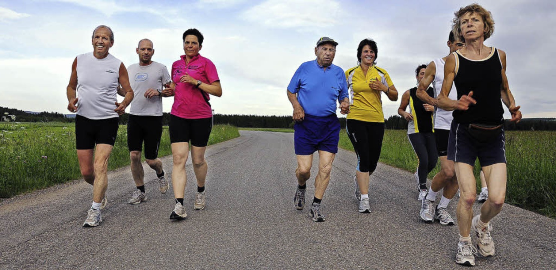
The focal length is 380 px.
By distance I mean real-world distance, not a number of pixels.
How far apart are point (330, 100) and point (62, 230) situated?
11.0 feet

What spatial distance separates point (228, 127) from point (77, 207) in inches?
1398

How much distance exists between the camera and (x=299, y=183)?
5094 millimetres

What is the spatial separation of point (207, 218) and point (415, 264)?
8.21ft

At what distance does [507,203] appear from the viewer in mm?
5906

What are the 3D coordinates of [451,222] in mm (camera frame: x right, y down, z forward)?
(2000, 1016, 4387)

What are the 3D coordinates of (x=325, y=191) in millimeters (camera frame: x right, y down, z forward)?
(824, 972, 6539)

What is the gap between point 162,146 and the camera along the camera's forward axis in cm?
1533

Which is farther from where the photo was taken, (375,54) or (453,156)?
(375,54)

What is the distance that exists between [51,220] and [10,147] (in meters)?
4.74

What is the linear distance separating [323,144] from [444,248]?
187cm

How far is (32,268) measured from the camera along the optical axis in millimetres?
2928

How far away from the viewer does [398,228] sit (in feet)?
13.9

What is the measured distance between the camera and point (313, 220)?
461 cm

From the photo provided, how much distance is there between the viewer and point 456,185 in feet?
14.6

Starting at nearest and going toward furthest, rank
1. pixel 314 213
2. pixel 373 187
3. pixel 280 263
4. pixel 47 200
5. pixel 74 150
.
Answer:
pixel 280 263 < pixel 314 213 < pixel 47 200 < pixel 373 187 < pixel 74 150

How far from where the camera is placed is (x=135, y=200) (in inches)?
210

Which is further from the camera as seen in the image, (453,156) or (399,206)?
(399,206)

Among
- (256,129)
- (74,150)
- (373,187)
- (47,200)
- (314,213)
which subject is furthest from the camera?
(256,129)

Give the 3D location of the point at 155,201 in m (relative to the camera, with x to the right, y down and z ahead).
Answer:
(-1.78, 0.97, 5.52)

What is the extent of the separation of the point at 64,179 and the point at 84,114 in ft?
11.5

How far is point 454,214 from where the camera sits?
4.96 meters

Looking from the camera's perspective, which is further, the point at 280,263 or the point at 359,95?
the point at 359,95
